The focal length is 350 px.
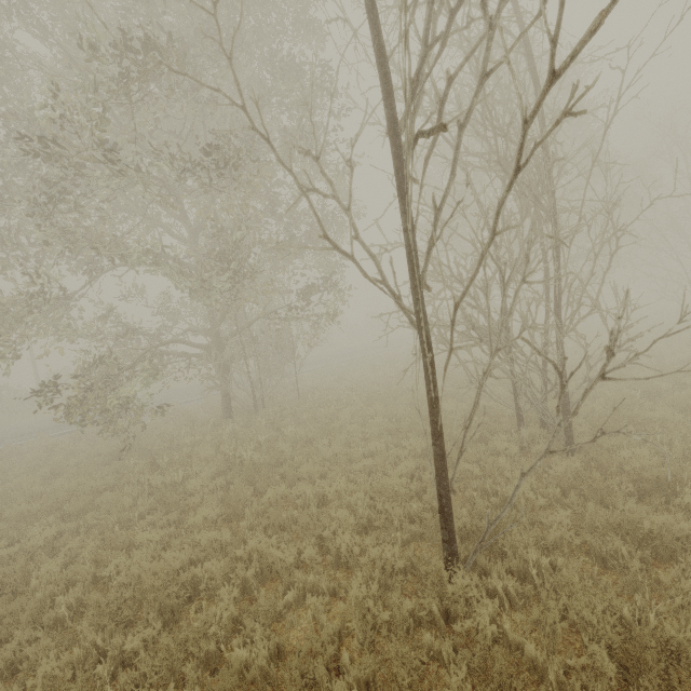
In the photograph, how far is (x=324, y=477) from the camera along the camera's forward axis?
811 cm

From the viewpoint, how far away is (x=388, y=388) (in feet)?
49.6

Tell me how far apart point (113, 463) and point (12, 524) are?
2.36 m

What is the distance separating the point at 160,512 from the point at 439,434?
631 centimetres

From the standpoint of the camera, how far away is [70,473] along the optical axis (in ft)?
32.6

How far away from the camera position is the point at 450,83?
3531 mm

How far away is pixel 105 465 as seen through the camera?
36.2 ft

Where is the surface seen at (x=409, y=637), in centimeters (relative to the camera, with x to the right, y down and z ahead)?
(68, 310, 366)

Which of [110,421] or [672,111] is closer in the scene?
[110,421]

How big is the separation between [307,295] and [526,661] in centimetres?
1111

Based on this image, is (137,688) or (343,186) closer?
(137,688)

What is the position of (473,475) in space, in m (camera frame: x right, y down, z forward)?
(2.60, 2.64, 7.02)

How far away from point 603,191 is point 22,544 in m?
26.5

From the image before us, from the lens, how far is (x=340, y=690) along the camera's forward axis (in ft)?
10.6

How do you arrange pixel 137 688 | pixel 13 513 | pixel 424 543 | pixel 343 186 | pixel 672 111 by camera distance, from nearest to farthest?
pixel 137 688
pixel 424 543
pixel 13 513
pixel 343 186
pixel 672 111

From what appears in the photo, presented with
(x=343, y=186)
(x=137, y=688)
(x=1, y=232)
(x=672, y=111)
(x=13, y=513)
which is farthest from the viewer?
(x=672, y=111)

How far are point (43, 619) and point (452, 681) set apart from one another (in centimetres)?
538

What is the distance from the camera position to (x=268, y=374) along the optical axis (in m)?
14.4

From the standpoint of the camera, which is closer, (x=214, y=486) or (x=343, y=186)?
(x=214, y=486)

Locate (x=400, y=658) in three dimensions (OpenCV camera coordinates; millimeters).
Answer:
(531, 3044, 3365)

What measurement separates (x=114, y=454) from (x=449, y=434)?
10.5 m

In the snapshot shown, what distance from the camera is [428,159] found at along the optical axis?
369 cm

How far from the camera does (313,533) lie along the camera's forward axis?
19.1ft
